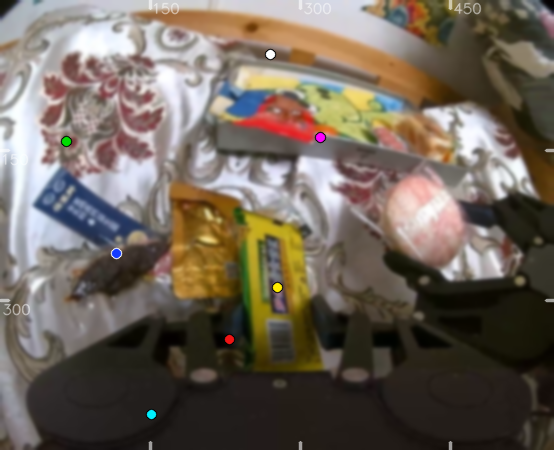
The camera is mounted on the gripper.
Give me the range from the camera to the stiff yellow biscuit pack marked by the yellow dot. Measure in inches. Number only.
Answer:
5.7
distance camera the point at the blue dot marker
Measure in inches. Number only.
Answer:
6.0
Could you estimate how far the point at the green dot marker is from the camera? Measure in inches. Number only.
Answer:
6.5
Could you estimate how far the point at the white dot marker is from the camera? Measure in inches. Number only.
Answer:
15.5
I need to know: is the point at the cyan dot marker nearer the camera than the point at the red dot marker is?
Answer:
Yes.
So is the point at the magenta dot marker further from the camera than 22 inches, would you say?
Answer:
No.
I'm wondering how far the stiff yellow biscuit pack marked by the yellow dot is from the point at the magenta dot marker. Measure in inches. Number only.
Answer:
7.0
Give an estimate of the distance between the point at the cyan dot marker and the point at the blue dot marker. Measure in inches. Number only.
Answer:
5.6
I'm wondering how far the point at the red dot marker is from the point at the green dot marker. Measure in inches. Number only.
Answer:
9.0
